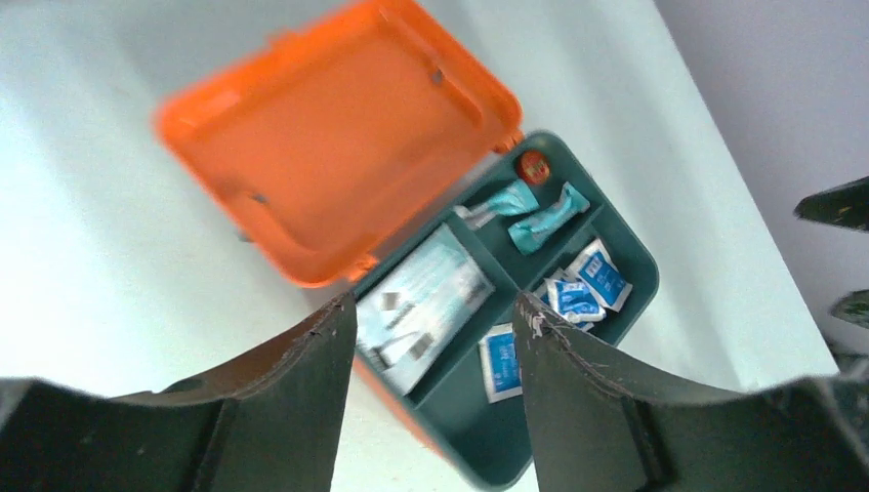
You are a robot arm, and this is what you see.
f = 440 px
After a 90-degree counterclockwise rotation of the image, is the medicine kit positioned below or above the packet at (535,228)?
below
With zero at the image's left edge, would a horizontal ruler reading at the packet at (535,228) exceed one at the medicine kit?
yes
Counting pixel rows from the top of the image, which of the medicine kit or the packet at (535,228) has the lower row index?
the medicine kit
